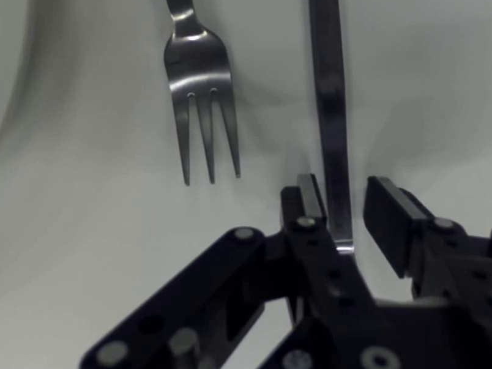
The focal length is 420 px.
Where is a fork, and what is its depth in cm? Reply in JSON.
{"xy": [196, 53], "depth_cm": 16.3}
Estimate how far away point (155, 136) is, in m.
0.171
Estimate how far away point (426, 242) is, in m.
0.116
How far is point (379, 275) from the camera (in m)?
0.177
